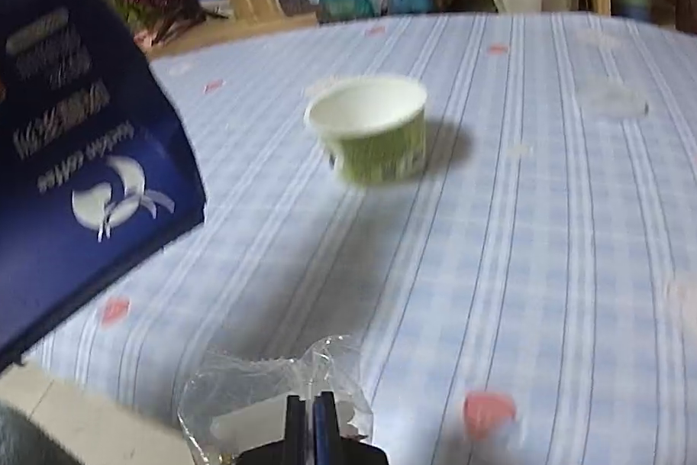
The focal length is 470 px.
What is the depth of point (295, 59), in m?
0.55
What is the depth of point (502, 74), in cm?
39.1
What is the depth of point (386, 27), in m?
0.55
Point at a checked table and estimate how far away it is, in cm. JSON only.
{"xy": [611, 234], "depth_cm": 23.7}
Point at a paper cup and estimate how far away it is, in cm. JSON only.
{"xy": [370, 130], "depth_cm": 28.0}
